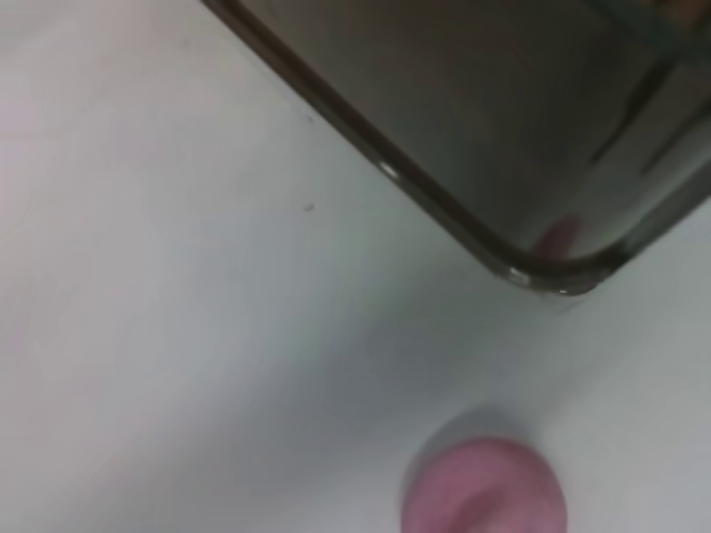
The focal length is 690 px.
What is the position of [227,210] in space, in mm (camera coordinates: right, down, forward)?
(-54, -25, 340)

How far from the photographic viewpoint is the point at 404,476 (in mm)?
295

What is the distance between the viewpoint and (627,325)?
30.6 centimetres

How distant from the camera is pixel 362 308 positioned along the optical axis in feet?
1.046

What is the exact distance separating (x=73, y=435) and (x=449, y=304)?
0.591ft

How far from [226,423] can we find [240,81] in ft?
0.575

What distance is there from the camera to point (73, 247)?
341 millimetres

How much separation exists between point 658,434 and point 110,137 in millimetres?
294

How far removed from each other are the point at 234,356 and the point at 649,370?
0.182m

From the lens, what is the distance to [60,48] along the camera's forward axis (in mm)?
378

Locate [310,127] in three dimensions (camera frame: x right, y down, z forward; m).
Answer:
(-0.014, -0.068, 0.351)

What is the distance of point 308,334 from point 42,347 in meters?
0.126

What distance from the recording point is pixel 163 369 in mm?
319

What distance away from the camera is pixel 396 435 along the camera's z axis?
0.986 feet

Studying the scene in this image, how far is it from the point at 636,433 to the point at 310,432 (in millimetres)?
137

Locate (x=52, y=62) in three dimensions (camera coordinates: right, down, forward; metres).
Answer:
(-0.154, -0.107, 0.376)

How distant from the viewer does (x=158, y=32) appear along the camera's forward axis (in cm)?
37.6

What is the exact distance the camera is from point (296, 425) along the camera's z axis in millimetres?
306
